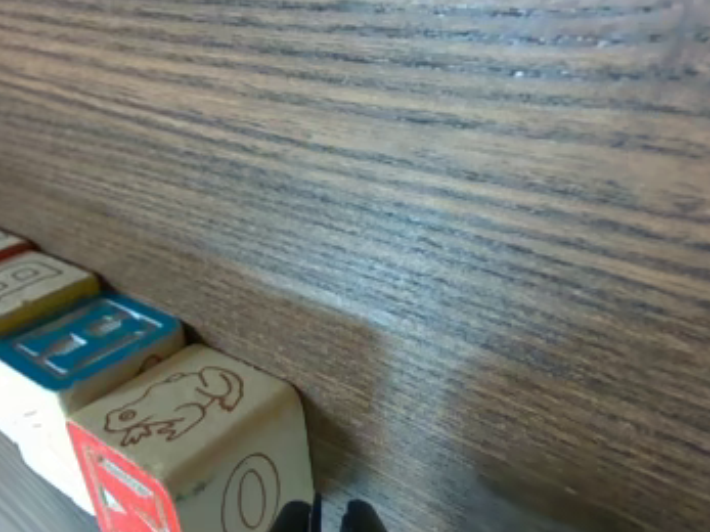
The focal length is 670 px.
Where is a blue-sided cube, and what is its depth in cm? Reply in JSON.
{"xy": [93, 344], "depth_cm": 13.0}
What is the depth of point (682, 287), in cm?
6.7
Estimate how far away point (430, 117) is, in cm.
7.8
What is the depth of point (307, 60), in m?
0.086
